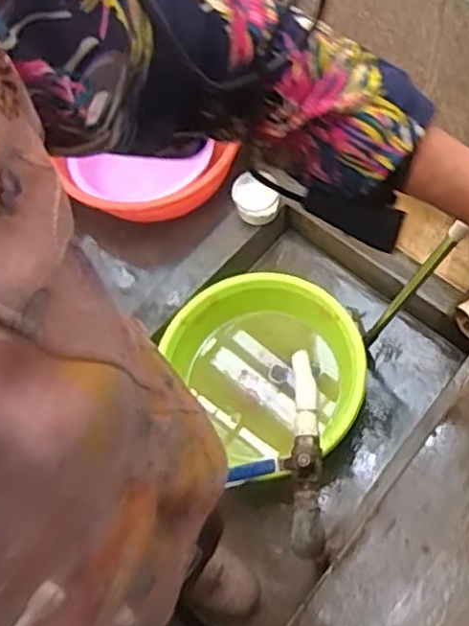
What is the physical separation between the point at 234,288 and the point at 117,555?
111.1 centimetres

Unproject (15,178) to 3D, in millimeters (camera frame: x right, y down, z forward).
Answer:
(-71, -46, 241)

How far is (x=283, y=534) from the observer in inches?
52.24

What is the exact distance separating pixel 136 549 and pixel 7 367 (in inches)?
5.99

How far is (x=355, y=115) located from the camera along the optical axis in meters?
0.379

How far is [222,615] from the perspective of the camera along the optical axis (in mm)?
1183

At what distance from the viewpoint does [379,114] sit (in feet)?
1.239

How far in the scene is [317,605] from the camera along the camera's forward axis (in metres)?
0.524

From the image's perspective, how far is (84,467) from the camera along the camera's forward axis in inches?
11.01

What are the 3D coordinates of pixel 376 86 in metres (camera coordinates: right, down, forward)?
(0.084, -0.132, 0.379)

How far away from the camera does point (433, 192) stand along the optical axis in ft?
1.332

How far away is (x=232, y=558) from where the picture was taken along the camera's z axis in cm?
120.0

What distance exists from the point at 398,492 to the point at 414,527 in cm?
3.1

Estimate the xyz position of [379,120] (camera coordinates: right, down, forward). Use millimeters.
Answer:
(85, -112, 377)

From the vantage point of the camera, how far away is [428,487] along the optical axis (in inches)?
21.38
